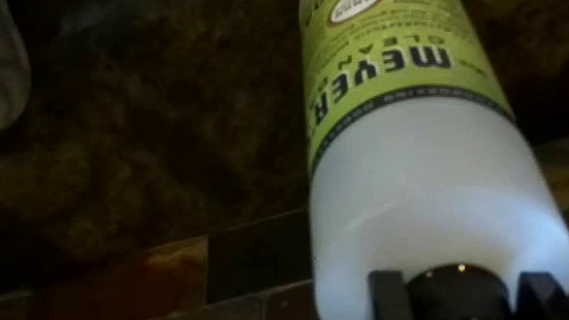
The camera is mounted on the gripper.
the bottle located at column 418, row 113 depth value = 187 millimetres.
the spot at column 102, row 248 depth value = 403 millimetres.
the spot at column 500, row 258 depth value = 167 millimetres.
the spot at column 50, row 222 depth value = 392 millimetres.
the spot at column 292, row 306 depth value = 344 millimetres.
